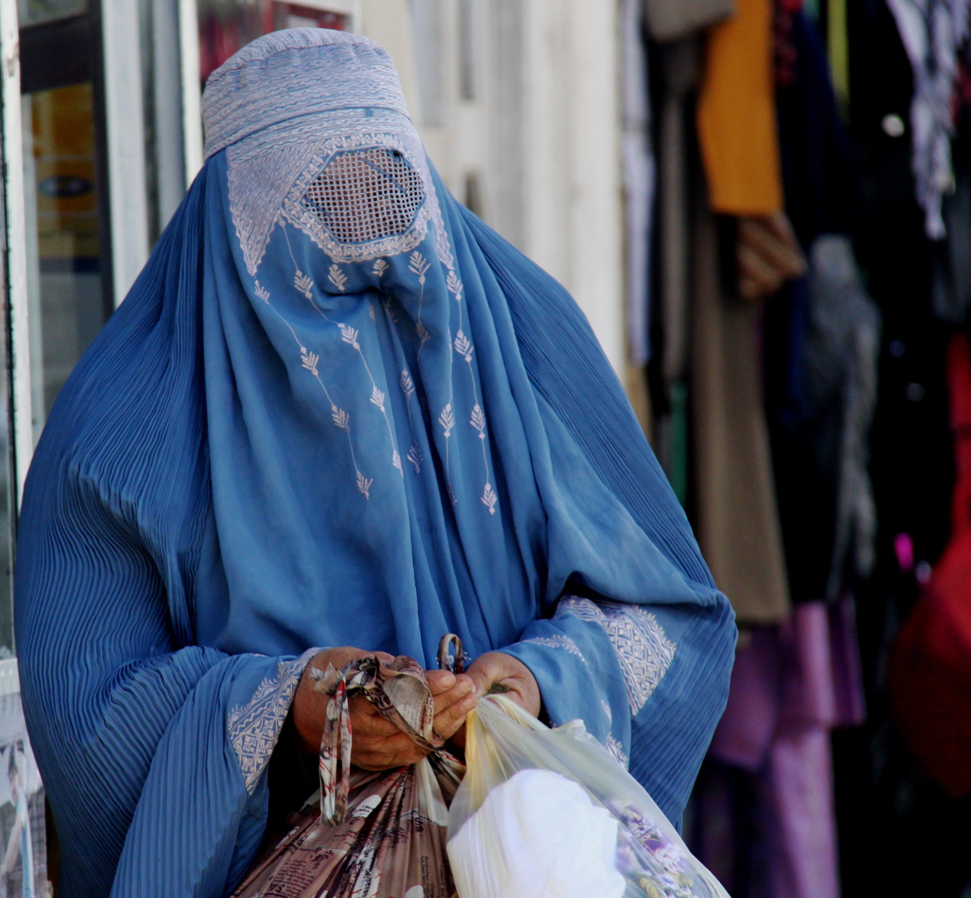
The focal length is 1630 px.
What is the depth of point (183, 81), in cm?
224.7
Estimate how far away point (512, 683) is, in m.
1.45
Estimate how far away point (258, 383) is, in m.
1.58
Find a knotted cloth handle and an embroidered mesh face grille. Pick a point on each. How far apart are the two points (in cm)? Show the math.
Knotted cloth handle: pixel (388, 701), depth ≈ 136.3 cm
Embroidered mesh face grille: pixel (365, 195), depth ≈ 155.1 cm
Difference across the image ≈ 45.5 cm
Depth difference = 155.1 − 136.3 = 18.8 cm
Distance = √(difference across the image² + depth difference²) = √(45.5² + 18.8²) = 49.2 cm
